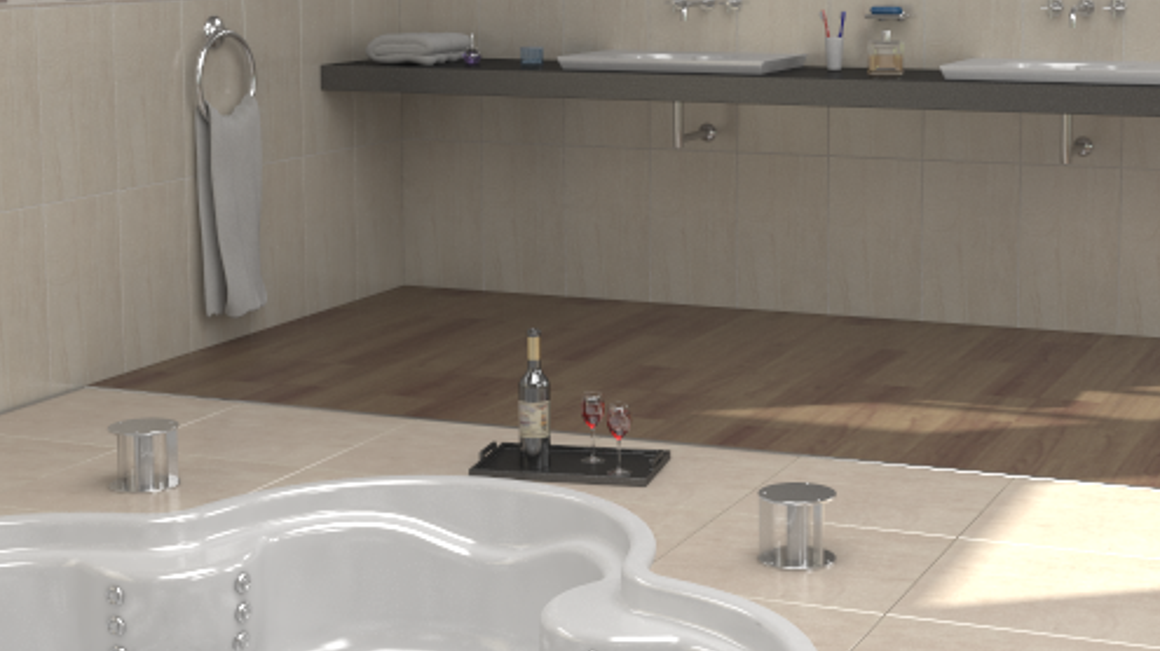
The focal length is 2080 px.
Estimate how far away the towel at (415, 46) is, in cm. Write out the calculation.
Endpoints: (367, 48), (474, 48)
Actual size ≈ 34.4 cm
Apparent size = 474 − 367 = 107 px
Depth = focal length × actual size ÷ apparent size = 2080 × 34.4 ÷ 107 = 668.7 cm
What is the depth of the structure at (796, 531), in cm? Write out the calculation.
Endpoints: (796, 481), (796, 570)
Actual size ≈ 17.0 cm
Apparent size = 570 − 481 = 89 px
Depth = focal length × actual size ÷ apparent size = 2080 × 17.0 ÷ 89 = 397.3 cm
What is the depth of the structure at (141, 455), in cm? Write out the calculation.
Endpoints: (146, 417), (146, 492)
Actual size ≈ 16.3 cm
Apparent size = 492 − 417 = 75 px
Depth = focal length × actual size ÷ apparent size = 2080 × 16.3 ÷ 75 = 452.1 cm
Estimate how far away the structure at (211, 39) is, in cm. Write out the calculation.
Endpoints: (213, 15), (213, 124)
Actual size ≈ 31.3 cm
Apparent size = 124 − 15 = 109 px
Depth = focal length × actual size ÷ apparent size = 2080 × 31.3 ÷ 109 = 597.3 cm
